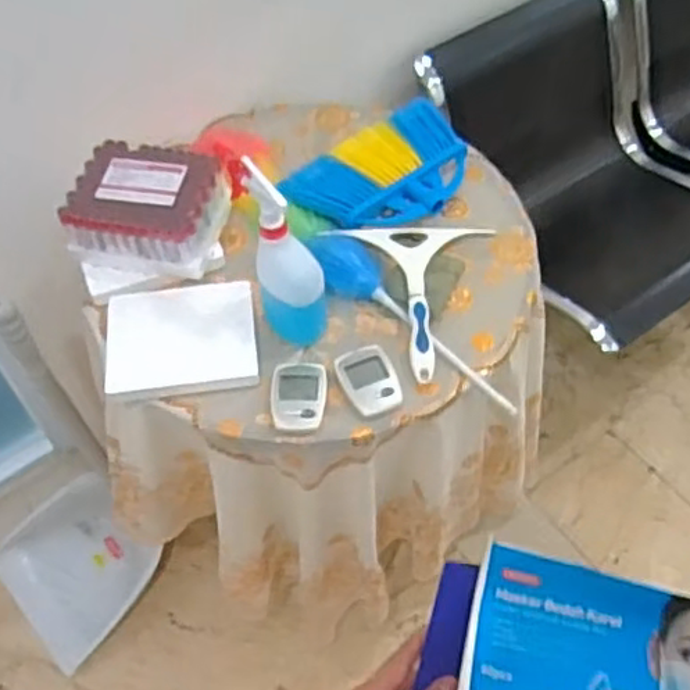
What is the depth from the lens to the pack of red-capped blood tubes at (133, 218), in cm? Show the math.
Edges: (57, 212), (229, 211)
True span across the line of sight ≈ 21.7 cm
Span in pixels = √((229 - 57)² + (212 - 211)²) = 172 px
Focal length ≈ 830 px
Depth = focal length · true span / span in pixels = 830 · 21.7 / 172 = 104.7 cm
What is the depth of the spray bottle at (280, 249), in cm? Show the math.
Edges: (264, 174), (293, 345)
True span across the line of sight ≈ 19.5 cm
Span in pixels = √((293 - 264)² + (345 - 174)²) = 173 px
Depth = focal length · true span / span in pixels = 830 · 19.5 / 173 = 93.6 cm
